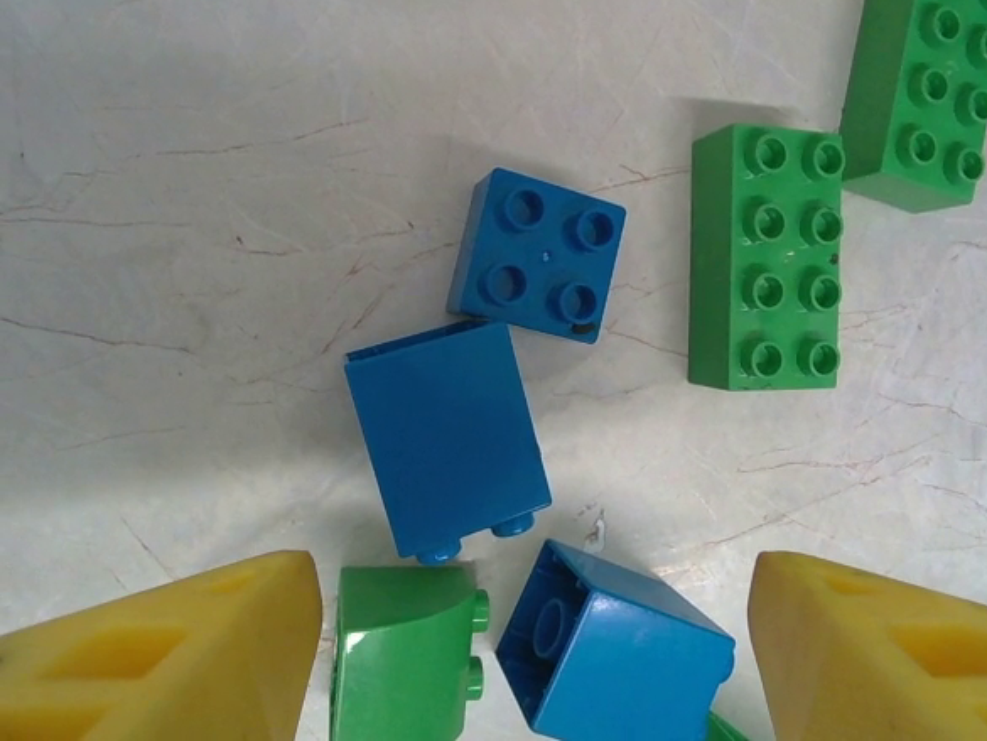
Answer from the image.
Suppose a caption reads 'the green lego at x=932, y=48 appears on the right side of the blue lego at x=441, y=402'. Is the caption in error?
no
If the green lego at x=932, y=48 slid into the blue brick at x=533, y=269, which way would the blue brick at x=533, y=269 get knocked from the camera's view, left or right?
left
